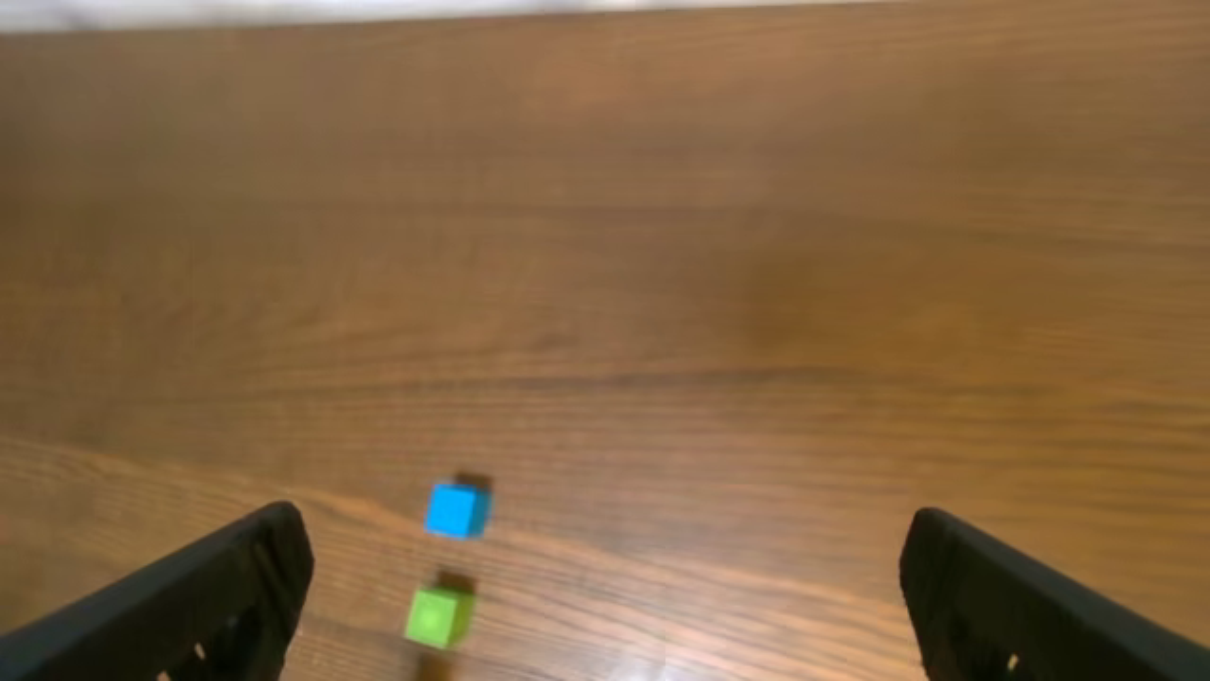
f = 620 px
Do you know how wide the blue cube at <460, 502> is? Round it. 0.03 metres
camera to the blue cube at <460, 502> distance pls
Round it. 0.35 metres
